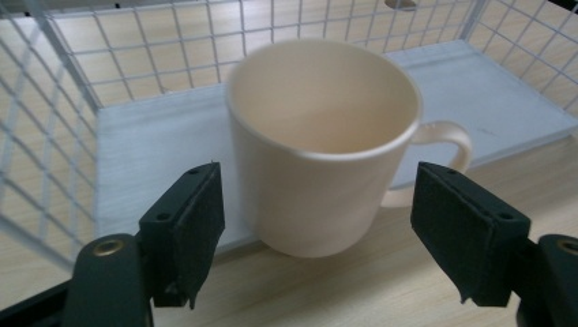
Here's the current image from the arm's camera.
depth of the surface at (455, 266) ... 8 centimeters
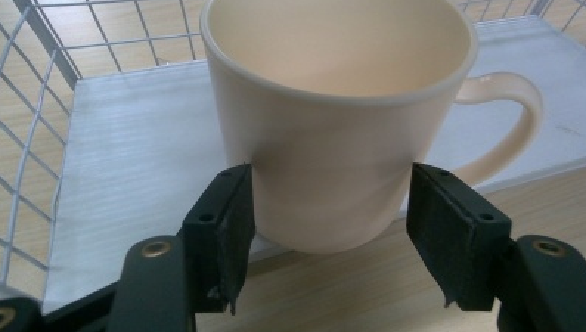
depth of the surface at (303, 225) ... 12 centimeters
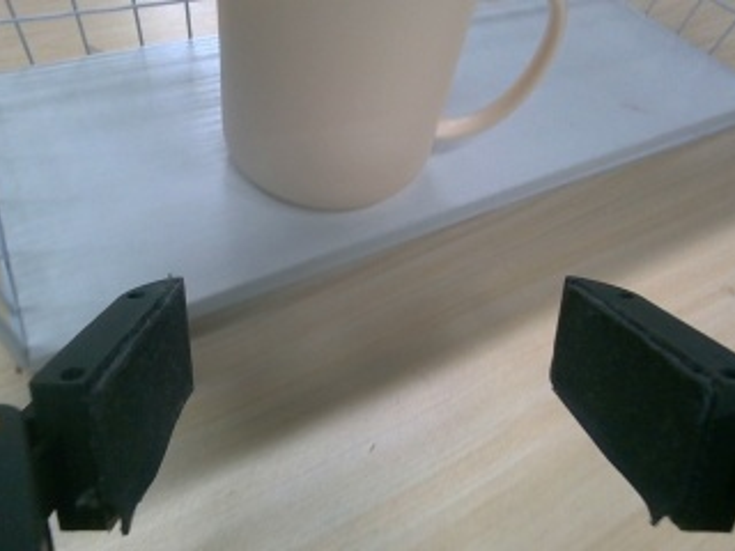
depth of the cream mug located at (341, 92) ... 15 centimeters
